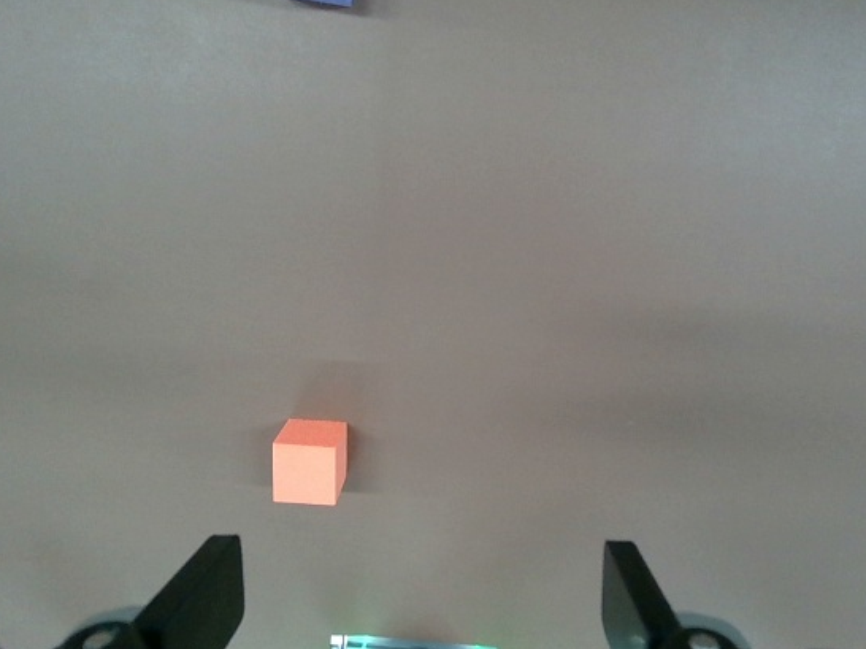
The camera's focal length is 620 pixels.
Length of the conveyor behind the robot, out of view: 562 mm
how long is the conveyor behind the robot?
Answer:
The conveyor is 562 mm long.
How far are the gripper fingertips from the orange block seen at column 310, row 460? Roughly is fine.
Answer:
Around 45 centimetres to the orange block seen at column 310, row 460.
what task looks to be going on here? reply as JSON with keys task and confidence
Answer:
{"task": "possibly approaching a small block to pick it up", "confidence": "medium"}
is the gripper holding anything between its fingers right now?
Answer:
No, the fingers are apart with nothing gripped between them.
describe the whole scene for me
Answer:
A small orange block sits on a plain grey-brown surface, left of centre and a little beyond two dark gripper fingers. A bit of something blue is cut off at the top edge, and a shiny strip with a greenish-blue tint pokes in at the bottom between the fingers. The rest of the surface is empty apart from soft shadows.
